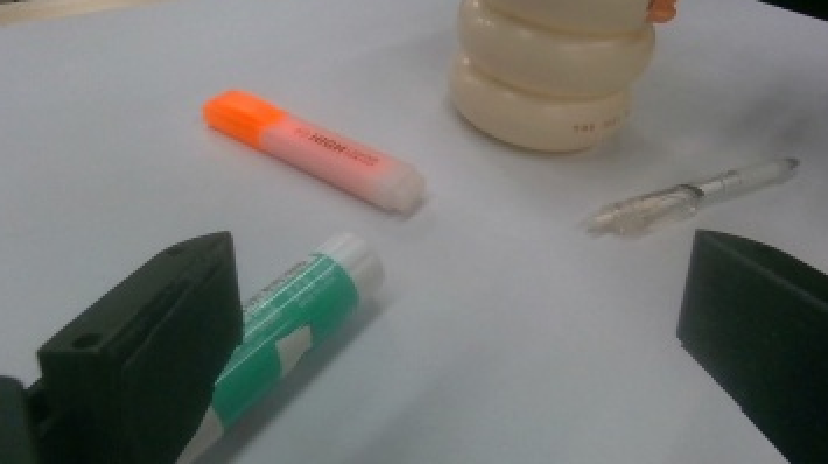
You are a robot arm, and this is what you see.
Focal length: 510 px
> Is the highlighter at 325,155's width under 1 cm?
No.
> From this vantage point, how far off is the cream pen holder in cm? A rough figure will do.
21
